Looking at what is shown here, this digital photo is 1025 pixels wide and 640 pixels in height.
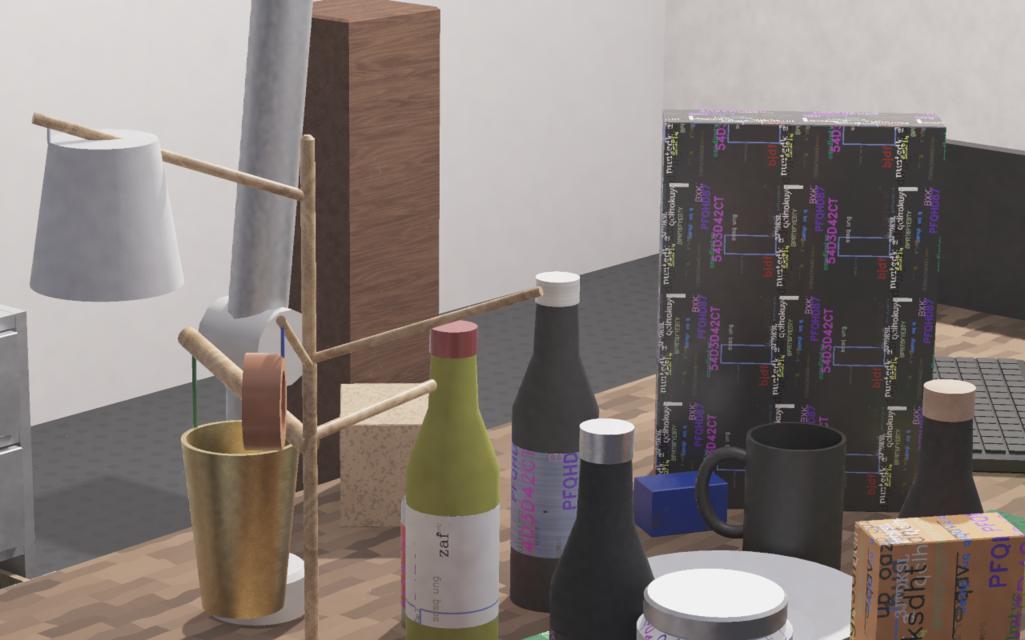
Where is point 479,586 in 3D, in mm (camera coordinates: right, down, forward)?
(-21, 169, 1680)

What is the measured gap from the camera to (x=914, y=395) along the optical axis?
2.011 meters

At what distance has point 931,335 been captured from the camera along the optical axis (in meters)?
1.998

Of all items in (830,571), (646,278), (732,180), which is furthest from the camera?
(646,278)

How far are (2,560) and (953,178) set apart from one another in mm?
1112

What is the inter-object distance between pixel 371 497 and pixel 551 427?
24.3 centimetres

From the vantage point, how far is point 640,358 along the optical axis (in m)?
5.194

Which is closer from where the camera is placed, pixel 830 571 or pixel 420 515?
pixel 420 515

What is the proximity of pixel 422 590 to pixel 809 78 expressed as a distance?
13.584 ft

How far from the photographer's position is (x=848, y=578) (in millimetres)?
1826

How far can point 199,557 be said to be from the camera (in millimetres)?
1612

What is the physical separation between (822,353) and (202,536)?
593mm

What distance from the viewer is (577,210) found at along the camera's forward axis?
5806mm

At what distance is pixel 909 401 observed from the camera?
201.2 centimetres

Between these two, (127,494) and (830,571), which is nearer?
(830,571)

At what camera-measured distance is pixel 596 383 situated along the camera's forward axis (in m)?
5.015

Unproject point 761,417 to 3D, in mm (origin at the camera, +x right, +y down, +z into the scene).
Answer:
(190, 74, 2018)
